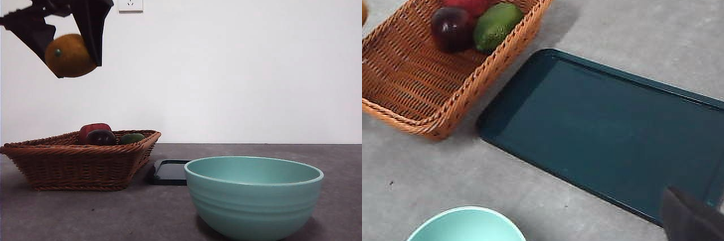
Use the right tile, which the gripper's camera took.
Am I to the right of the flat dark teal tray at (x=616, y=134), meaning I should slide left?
No
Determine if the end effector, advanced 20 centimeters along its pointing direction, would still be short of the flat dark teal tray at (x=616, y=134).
Yes
